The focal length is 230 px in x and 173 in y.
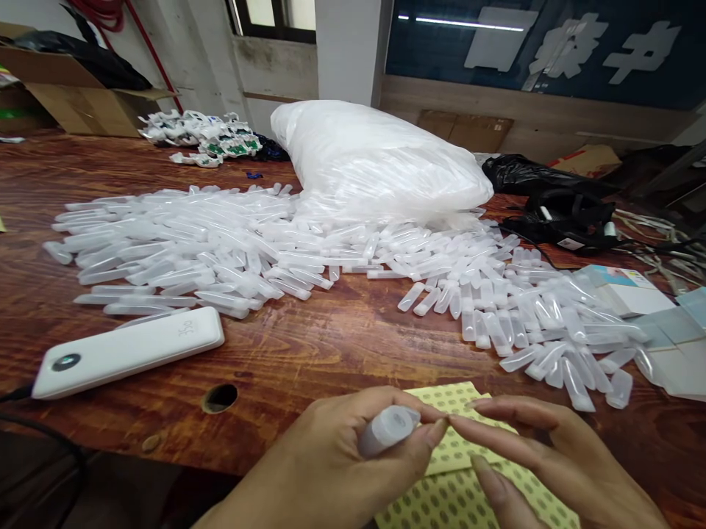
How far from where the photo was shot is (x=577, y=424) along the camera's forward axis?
0.12m

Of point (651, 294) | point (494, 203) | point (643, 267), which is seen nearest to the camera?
point (651, 294)

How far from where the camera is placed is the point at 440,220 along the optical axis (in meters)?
0.48

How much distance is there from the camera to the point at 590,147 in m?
1.49

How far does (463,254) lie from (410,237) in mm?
109

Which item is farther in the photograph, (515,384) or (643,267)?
(643,267)

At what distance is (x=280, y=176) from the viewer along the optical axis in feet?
2.39

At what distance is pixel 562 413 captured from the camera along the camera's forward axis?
129mm

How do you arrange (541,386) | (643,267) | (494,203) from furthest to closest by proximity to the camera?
(494,203) → (643,267) → (541,386)

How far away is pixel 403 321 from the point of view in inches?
13.19

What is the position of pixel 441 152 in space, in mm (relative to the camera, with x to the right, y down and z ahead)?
(171, -286, 432)

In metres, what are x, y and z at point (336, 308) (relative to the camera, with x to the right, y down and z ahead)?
(-0.023, 0.086, 0.350)

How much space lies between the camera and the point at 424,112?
5.169 feet

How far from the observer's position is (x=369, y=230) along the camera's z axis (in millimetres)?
428

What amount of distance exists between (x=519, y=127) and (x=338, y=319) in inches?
86.79

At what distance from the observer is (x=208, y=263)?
37.3 centimetres

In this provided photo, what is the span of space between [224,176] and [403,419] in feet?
2.74

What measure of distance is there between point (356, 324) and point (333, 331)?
34 millimetres

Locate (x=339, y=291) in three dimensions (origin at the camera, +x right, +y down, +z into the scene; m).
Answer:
(-0.020, 0.058, 0.375)

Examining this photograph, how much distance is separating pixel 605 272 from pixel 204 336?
25.27 inches

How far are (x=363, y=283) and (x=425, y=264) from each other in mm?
118

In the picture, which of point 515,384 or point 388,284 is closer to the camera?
point 515,384

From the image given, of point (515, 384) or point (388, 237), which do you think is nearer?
point (515, 384)
